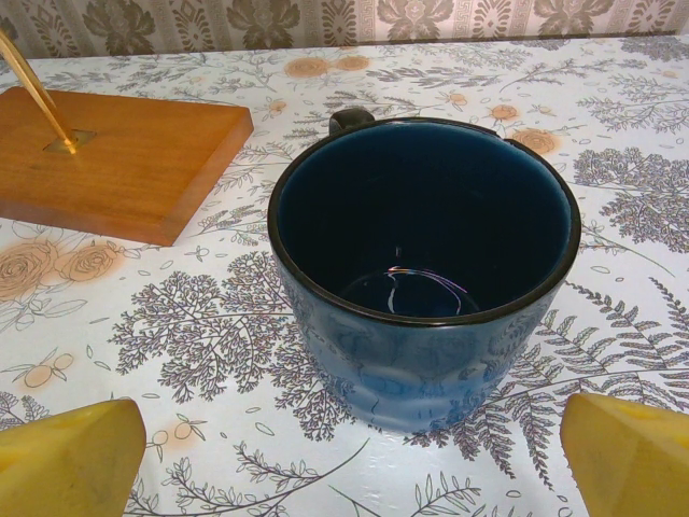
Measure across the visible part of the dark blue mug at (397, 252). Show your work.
Actual size ≈ 8.7 cm
Edges: (279, 179), (529, 335)
Size in pixels = √((529 - 279)² + (335 - 179)²) = 295 px
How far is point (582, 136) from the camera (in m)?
0.28
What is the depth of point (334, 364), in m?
0.13
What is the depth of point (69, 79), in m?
0.38
